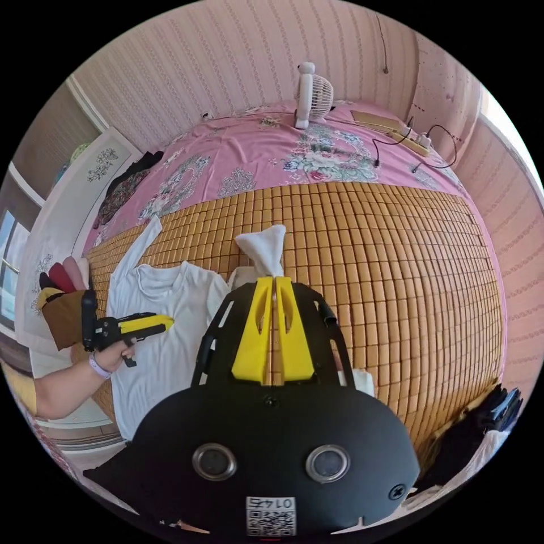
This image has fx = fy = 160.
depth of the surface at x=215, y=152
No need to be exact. 0.51 meters
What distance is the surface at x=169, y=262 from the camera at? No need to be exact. 0.35 meters
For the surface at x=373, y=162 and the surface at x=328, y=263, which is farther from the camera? The surface at x=373, y=162
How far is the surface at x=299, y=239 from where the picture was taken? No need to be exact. 0.30 meters
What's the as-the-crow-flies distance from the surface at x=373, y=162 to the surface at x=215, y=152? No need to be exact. 0.59 meters
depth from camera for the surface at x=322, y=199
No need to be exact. 0.32 meters
